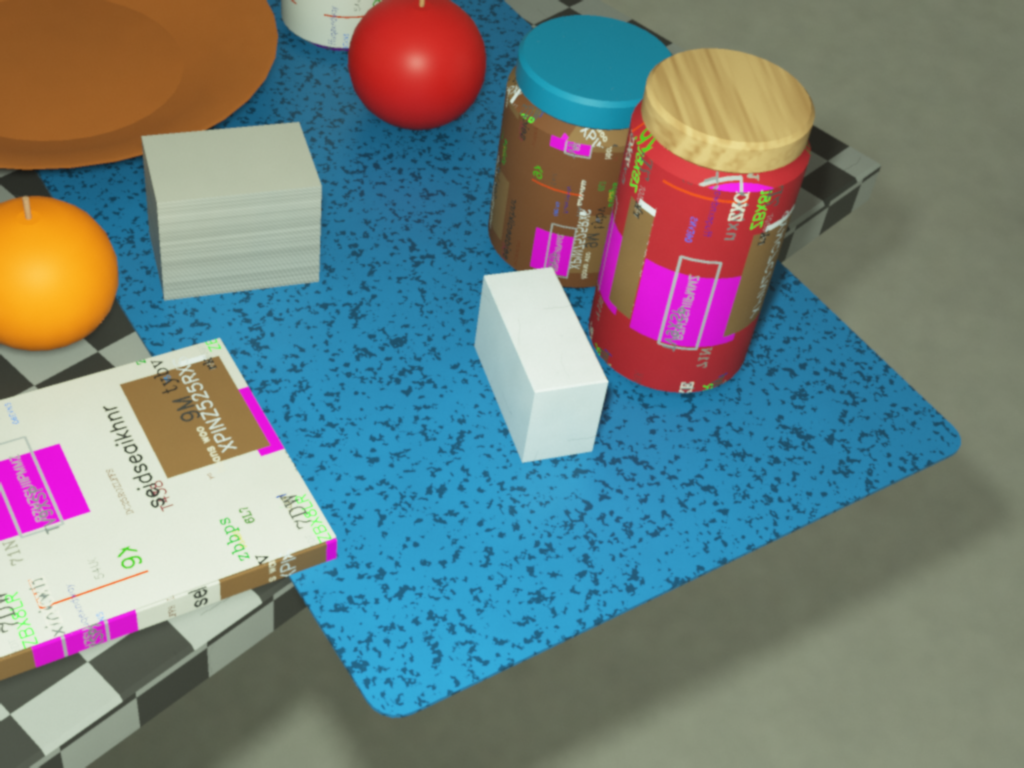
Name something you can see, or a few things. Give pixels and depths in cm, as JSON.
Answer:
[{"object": "jar", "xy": [699, 217], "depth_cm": 57.7}]

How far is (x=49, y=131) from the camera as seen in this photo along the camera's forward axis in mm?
727

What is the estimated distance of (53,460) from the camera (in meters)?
0.571

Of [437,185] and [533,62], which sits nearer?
[533,62]

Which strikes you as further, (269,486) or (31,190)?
(31,190)

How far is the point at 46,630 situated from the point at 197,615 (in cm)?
5.5

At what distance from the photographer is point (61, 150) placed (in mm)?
710

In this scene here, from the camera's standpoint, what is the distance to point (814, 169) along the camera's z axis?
790 millimetres

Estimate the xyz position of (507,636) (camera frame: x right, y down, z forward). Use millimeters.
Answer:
(-2, 96, 552)

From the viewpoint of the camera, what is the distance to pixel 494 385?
25.10 inches

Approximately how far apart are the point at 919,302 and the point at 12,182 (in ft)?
4.765

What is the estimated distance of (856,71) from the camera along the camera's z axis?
2311 mm

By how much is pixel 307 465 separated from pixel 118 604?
10.4 cm

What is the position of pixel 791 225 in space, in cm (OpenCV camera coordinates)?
(14.5, -8.2, 75.5)

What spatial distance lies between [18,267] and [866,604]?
3.847 feet

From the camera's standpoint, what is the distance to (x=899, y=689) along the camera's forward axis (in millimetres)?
1492

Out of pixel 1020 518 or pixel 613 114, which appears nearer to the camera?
pixel 613 114

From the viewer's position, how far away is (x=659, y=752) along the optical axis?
4.621 feet
